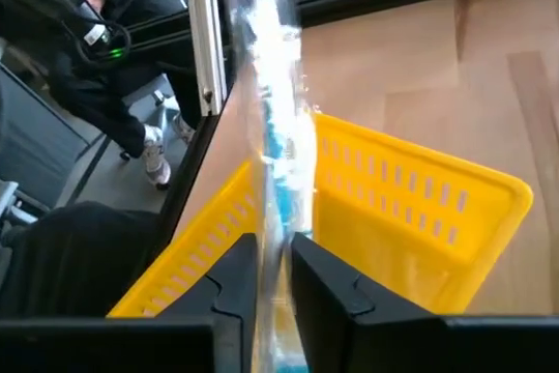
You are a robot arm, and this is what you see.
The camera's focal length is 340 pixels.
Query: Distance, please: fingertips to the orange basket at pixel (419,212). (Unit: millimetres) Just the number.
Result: 86
